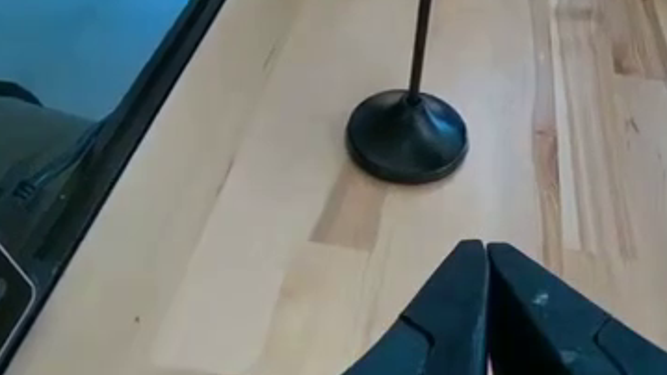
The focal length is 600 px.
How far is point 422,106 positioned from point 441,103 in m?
0.02

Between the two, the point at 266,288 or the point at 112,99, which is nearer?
the point at 266,288

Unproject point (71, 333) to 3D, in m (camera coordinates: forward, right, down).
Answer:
(0.272, -0.106, 0.060)

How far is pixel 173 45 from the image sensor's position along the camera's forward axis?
39.3cm

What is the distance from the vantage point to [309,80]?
0.37 metres

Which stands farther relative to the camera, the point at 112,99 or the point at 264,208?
the point at 112,99

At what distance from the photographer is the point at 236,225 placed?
1.005 ft

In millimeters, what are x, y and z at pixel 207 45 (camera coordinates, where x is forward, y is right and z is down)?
(393, -78, -90)

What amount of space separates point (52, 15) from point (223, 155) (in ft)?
5.28

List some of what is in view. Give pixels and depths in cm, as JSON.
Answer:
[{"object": "black holder", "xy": [409, 130], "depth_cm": 32.4}]

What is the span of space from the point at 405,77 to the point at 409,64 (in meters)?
0.01

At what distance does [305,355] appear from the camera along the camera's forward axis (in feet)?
0.86

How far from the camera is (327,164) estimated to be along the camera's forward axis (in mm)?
332

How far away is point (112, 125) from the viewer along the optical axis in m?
0.35

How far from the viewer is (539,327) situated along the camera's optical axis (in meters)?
0.07

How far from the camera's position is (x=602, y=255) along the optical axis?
292mm

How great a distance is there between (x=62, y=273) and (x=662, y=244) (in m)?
0.29
